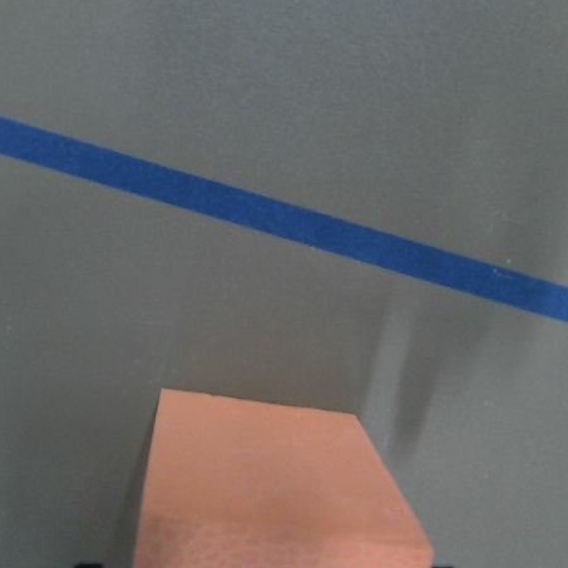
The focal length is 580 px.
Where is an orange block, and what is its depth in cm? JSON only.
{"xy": [255, 485], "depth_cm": 13.2}
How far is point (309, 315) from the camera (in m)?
0.17
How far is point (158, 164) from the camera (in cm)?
16.2
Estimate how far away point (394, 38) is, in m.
0.16
